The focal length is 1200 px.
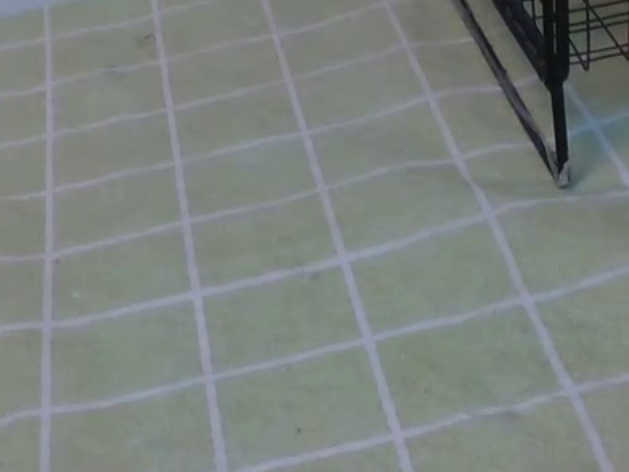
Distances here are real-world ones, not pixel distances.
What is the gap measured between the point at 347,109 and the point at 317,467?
0.572 ft

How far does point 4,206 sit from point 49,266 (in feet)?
0.146

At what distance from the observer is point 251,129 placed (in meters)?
0.451

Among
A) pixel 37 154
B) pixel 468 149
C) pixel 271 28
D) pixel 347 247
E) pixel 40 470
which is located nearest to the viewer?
pixel 40 470

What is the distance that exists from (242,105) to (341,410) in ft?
0.569

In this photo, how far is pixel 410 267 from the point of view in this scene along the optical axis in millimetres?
370

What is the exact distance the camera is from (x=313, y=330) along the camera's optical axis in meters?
0.356

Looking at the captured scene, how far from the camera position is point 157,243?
403 mm

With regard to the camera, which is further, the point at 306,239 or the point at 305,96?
the point at 305,96

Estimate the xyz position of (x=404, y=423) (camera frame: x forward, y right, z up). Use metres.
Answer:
(0.319, 0.024, -0.050)

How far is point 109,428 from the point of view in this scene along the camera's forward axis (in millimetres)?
335

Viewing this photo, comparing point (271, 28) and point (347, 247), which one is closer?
point (347, 247)

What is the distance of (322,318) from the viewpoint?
35.9 cm

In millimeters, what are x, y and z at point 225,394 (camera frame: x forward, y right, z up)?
(340, -25, -45)

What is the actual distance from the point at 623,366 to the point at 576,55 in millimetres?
162

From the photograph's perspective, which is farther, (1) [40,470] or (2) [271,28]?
(2) [271,28]

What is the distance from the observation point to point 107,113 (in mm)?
478

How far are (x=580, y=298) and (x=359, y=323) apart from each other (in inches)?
2.54

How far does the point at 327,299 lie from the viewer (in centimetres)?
36.5

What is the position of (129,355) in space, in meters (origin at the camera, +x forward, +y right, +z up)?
(0.359, -0.055, -0.036)

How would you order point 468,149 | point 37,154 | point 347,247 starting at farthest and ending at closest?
point 37,154, point 468,149, point 347,247

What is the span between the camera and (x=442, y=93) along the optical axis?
0.446 m

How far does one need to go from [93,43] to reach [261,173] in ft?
0.456
